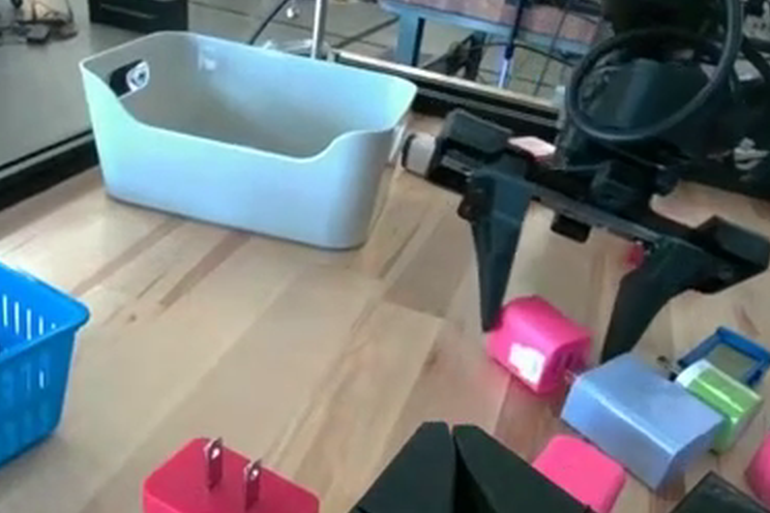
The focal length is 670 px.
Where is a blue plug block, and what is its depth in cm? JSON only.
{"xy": [634, 412], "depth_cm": 29.4}
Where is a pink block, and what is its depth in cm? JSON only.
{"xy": [574, 464], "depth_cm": 25.2}
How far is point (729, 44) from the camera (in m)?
0.299
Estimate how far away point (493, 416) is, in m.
0.321
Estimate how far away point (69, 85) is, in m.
3.283
